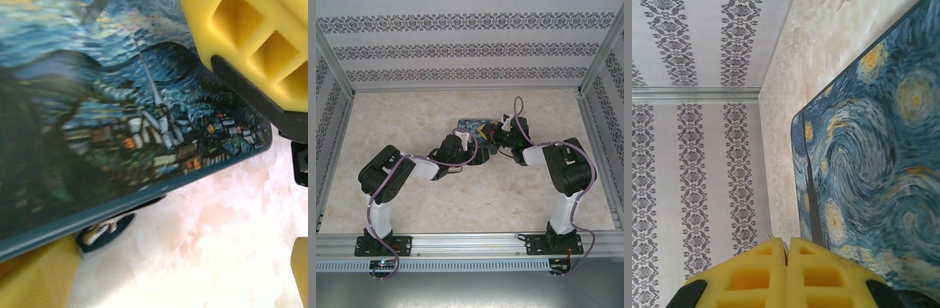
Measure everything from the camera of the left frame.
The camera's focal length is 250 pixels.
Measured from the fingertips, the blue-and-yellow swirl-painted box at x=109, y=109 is 6 centimeters away.
